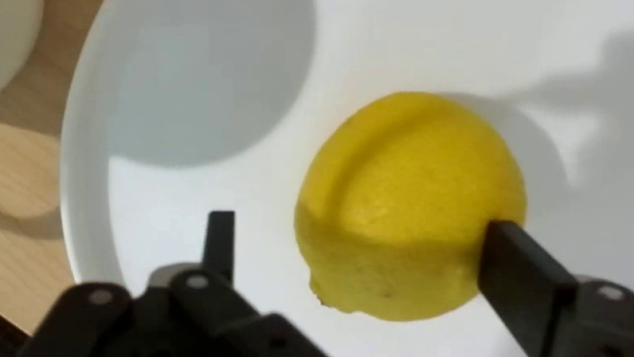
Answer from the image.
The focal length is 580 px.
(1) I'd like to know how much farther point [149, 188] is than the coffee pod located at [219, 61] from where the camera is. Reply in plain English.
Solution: I can't answer that: there isn't a coffee pod in the photo.
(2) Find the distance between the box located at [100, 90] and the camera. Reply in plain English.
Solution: I don't see the box anywhere in the frame.
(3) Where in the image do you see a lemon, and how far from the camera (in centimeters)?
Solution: [412, 190], 17.5 cm
